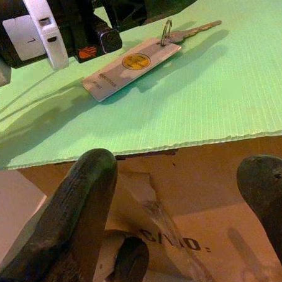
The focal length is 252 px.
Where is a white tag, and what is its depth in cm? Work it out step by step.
Pixel: (130, 68)
Endpoints: (89, 92), (161, 46)
Apparent span = sqrt((161 - 89)^2 + (92 - 46)^2) = 85 px
Real span: about 7.8 cm
Distance from the camera = focal length * real span / apparent span = 252 * 7.8 / 85 = 23.1 cm
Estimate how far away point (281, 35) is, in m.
0.190
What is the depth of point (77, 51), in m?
0.169
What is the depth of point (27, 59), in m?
0.152
